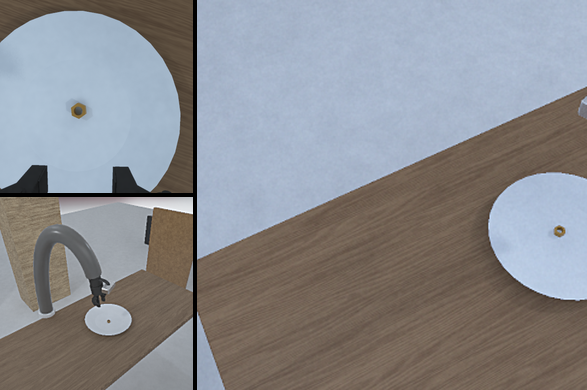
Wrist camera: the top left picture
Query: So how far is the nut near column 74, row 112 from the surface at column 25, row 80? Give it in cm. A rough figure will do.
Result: 7 cm
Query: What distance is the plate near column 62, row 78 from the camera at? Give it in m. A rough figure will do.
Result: 0.24 m
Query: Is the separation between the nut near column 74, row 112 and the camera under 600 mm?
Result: Yep
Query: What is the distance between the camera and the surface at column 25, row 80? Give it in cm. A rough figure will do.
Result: 24 cm
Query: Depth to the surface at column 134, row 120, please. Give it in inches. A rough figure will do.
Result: 9 in
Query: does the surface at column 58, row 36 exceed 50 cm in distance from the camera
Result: Nope
